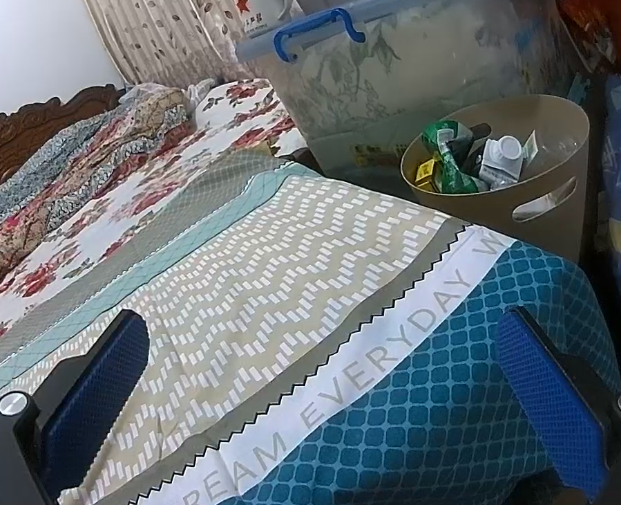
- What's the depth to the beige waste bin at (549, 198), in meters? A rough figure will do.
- 0.35 meters
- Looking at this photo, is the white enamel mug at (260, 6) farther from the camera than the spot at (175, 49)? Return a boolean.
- false
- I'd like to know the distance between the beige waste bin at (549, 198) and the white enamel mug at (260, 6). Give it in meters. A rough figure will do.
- 0.53 meters
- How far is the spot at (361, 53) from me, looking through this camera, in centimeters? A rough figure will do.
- 53 centimeters
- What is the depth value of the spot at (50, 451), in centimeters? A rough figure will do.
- 7 centimeters
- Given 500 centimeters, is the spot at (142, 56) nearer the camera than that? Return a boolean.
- true
